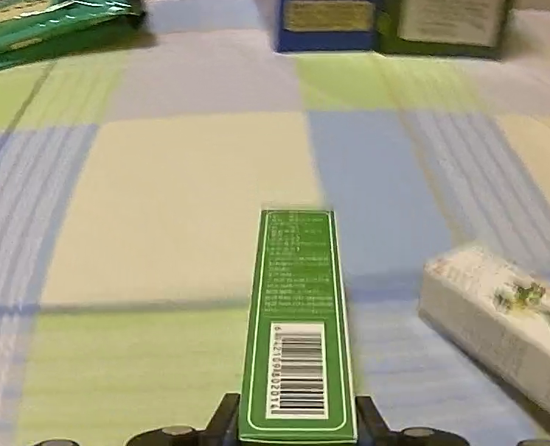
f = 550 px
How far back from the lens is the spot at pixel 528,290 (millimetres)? The camera is 210 millimetres from the spot at pixel 528,290.
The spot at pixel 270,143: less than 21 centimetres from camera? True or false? False.
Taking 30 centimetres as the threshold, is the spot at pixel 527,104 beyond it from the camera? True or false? True.
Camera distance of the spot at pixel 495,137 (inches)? It's 14.8 inches away.
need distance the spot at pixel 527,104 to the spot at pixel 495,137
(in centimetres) About 8.0 centimetres, straight-line.
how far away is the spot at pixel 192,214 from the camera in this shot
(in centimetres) Approximately 30.1 centimetres.
